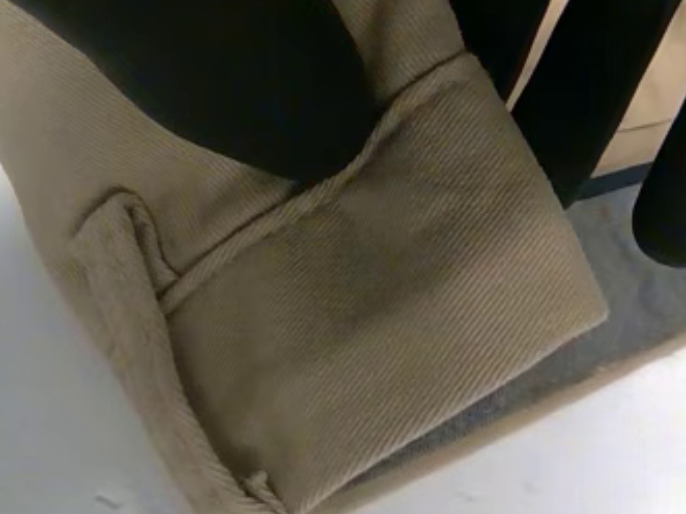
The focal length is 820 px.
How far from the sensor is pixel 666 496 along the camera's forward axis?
0.184 meters

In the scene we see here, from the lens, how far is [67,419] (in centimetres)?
14.3

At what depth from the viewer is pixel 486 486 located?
0.168 meters

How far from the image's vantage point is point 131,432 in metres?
0.146

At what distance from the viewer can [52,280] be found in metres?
0.148
